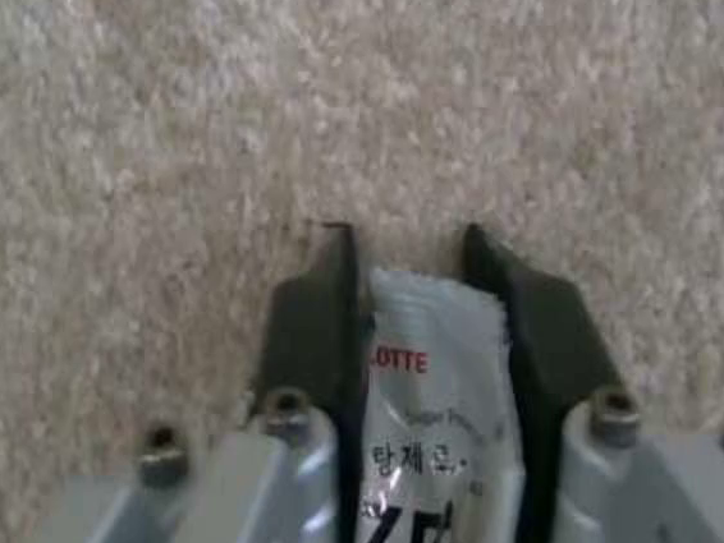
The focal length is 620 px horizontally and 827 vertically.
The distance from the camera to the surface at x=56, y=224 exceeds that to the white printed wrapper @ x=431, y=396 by 0.8 inches.
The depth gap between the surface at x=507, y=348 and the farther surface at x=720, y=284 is 1.0 inches.
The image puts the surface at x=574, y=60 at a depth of 5.3 inches.
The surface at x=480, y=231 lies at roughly 5.1 inches from the camera.
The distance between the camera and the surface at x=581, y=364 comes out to 3.7 inches.
